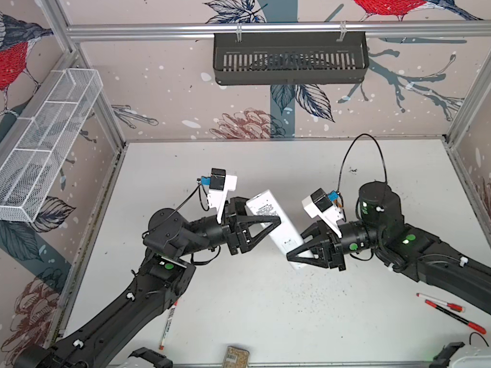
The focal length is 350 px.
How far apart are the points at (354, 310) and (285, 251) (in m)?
0.331
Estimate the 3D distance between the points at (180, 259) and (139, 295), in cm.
9.0
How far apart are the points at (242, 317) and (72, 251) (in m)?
0.547
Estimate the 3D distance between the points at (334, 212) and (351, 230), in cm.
5.3
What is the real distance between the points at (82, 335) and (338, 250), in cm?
41.2
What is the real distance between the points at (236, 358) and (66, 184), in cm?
67.0
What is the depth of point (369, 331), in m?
0.825
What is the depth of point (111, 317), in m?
0.496
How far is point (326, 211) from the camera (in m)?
0.634
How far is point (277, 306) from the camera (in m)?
0.868
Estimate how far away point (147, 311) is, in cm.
54.7
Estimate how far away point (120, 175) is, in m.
1.169
